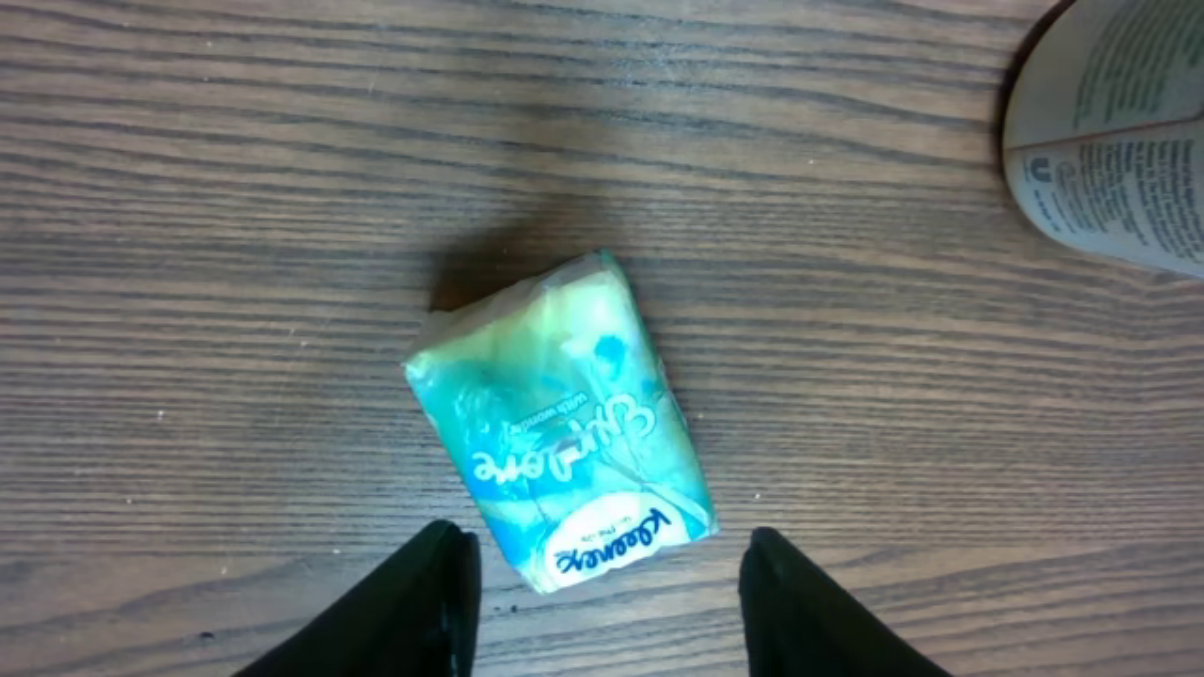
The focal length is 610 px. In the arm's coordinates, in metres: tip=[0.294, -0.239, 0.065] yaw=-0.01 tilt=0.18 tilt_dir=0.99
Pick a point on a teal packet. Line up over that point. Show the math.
Teal packet: at (533, 365)
Spot straight below the gripper: (582, 450)
Offset right in the image ~ -0.010 m
Offset up in the image ~ 0.018 m
Image right, in the arm's axes = (cos(yaw), sin(yaw)) = (cos(-0.01), sin(-0.01)) = (1.000, -0.010)
Image up, in the arm's axes = (-sin(yaw), cos(yaw)) = (0.010, 1.000)
Move = offset right * image right + offset up * image up = -0.010 * (1.000, -0.010) + 0.018 * (0.010, 1.000) = (-0.010, 0.018) m
Target = tip + move = (0.294, -0.239) + (-0.010, 0.018) = (0.284, -0.221) m
Length of the move = sqrt((-0.010)**2 + 0.018**2) = 0.021 m
Lined up before moving (within 0.02 m)? 0.021 >= 0.02, so no
